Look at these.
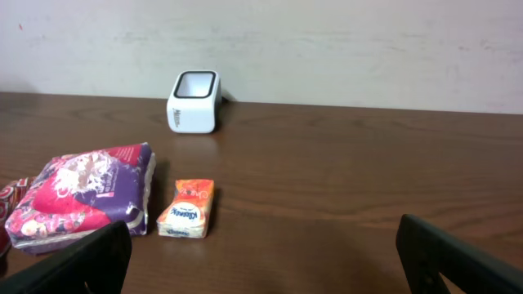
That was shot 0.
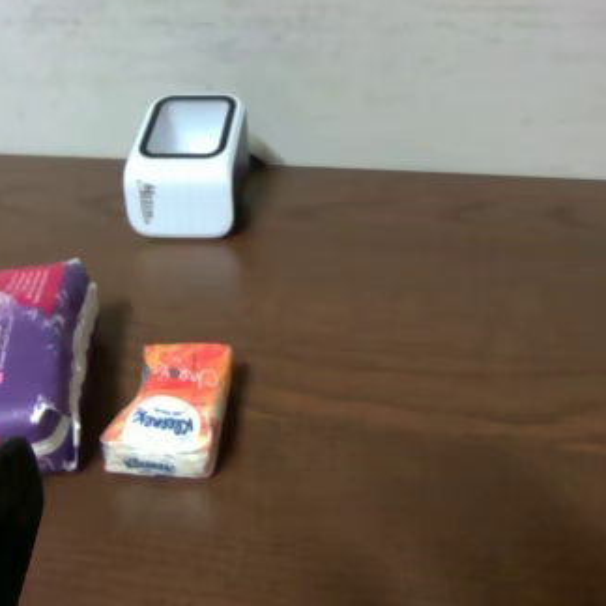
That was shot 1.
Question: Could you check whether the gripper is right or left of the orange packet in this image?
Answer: right

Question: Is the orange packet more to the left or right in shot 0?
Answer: left

